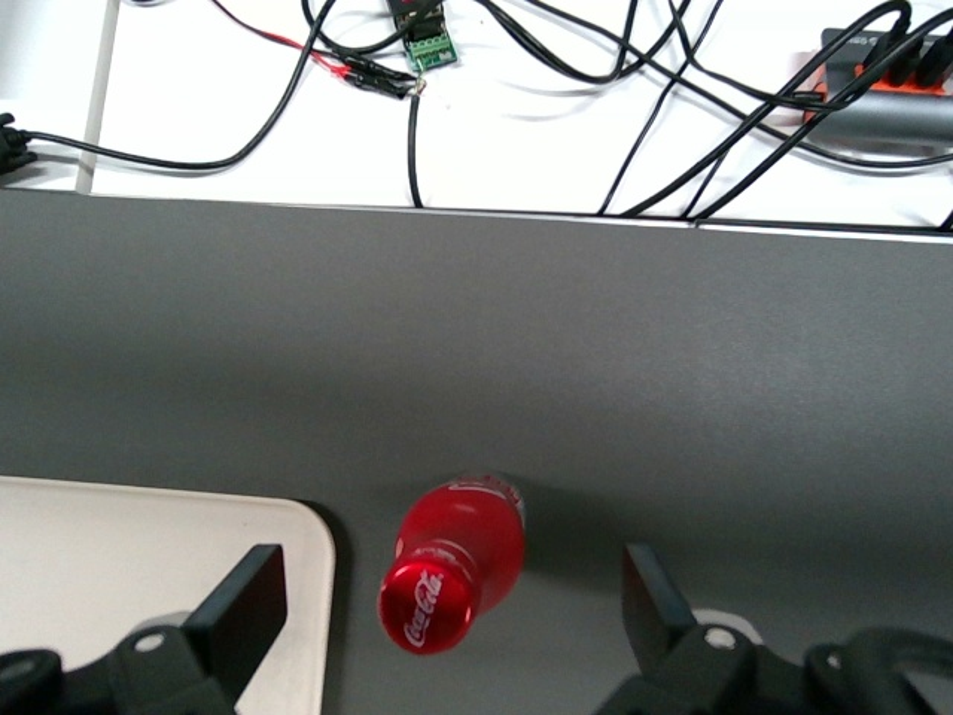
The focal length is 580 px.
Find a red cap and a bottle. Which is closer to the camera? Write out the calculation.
Red cap: pixel (428, 595), depth ≈ 15.7 cm
Bottle: pixel (462, 539), depth ≈ 18.5 cm
Comparison: 15.7 < 18.5
Closer to the camera: red cap
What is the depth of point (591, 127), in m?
0.371
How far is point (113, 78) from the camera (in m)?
0.398
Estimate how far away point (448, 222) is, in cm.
35.9
